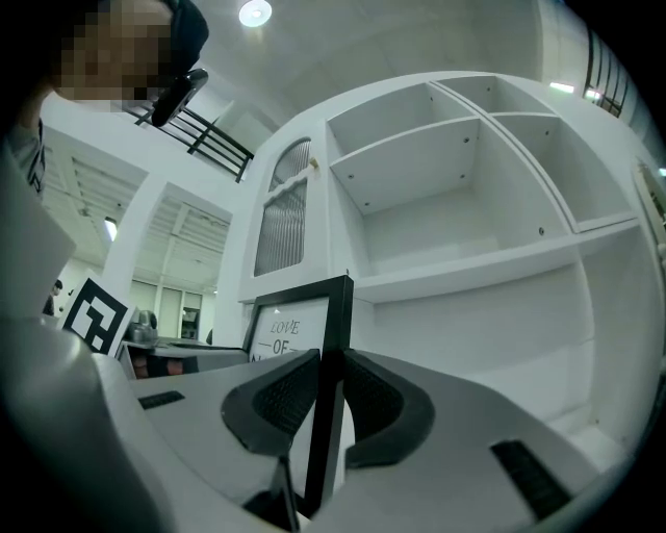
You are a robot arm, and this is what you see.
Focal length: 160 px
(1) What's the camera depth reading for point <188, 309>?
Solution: about 290.8 centimetres
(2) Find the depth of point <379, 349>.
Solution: about 42.4 centimetres
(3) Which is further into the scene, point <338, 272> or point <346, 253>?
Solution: point <346, 253>
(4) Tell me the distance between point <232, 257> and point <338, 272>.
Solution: about 104.4 centimetres
